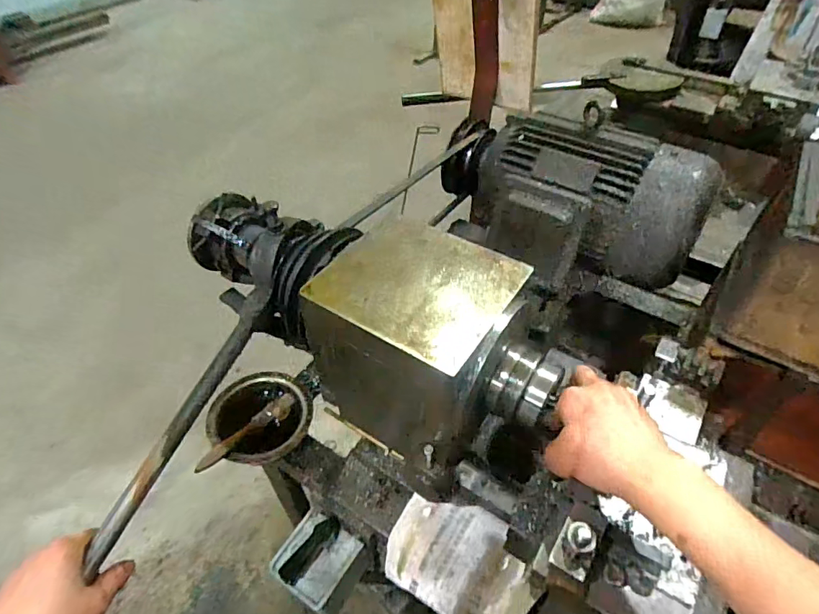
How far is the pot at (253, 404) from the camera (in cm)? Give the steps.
Edge pixels: (206, 419), (312, 419)
Physical span across the view ≈ 14.4 cm
Apparent span = 312 − 206 = 106 px
Focal length ≈ 490 px
Depth = focal length × physical span / apparent span = 490 × 14.4 / 106 = 66.6 cm
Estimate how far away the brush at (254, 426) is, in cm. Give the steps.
Edge pixels: (195, 466), (295, 401)
Physical span across the view ≈ 15.5 cm
Apparent span = √((295 − 195)² + (466 − 401)²) = 119 px
Depth = focal length × physical span / apparent span = 490 × 15.5 / 119 = 63.8 cm
